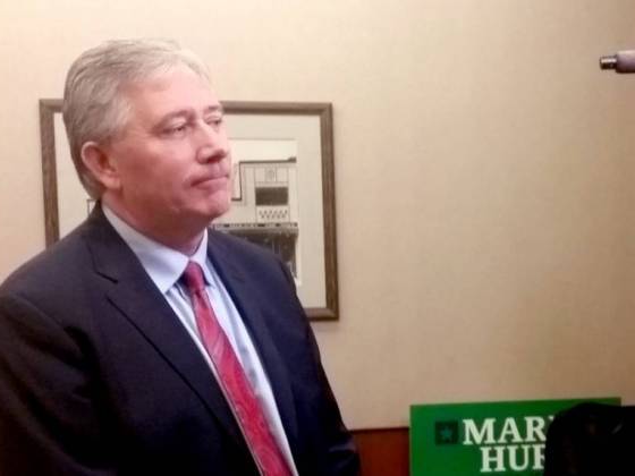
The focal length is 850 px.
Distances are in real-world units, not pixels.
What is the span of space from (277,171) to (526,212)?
603 mm

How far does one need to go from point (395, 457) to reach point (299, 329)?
30.1 inches

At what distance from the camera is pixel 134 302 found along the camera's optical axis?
1150mm

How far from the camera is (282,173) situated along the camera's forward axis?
194 cm

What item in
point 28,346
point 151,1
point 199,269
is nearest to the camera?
point 28,346

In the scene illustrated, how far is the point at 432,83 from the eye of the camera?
198 cm

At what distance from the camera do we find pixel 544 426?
204 centimetres

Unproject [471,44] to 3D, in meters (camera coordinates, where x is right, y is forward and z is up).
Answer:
(0.36, 1.99, 0.45)

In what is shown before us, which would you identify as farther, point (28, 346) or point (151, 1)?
point (151, 1)

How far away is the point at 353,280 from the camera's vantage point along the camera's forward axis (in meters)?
1.98

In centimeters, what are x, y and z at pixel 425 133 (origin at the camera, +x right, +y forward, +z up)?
(25, 198, 24)

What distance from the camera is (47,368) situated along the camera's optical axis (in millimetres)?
1059

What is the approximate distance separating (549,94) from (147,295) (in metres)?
1.23

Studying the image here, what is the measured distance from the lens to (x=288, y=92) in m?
1.94

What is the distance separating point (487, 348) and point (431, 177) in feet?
1.41

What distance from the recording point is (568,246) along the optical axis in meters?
2.04

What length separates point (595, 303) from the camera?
81.3 inches

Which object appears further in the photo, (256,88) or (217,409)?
(256,88)

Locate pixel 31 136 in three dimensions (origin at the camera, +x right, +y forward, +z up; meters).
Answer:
(-0.62, 1.86, 0.22)

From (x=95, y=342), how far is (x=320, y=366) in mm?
425

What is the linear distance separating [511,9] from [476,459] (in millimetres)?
1072

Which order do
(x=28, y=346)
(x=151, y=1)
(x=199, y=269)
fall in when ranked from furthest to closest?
(x=151, y=1)
(x=199, y=269)
(x=28, y=346)

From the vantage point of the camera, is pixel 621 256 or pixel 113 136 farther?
pixel 621 256
